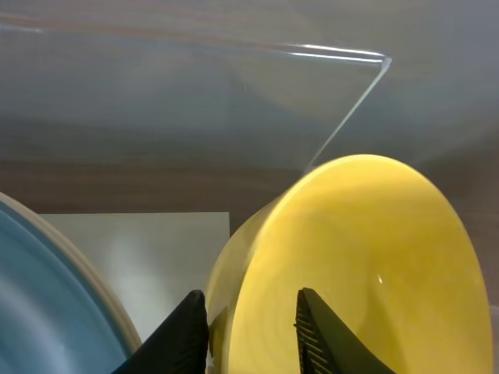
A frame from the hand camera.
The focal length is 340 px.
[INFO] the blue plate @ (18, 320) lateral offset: 8 cm left
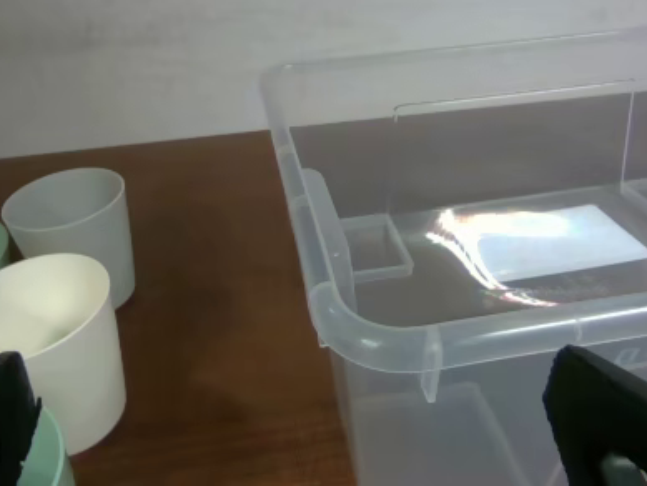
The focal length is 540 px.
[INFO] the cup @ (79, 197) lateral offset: 15 cm left
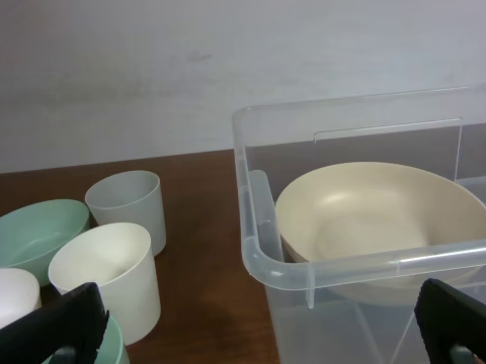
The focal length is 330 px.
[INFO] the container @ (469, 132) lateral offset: 26 cm right
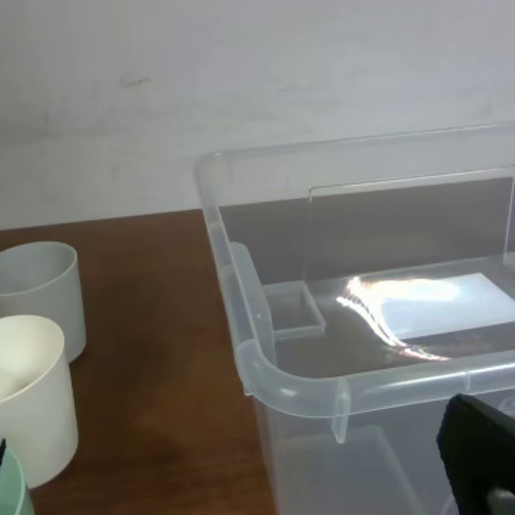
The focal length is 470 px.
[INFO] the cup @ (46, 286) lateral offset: 12 cm left
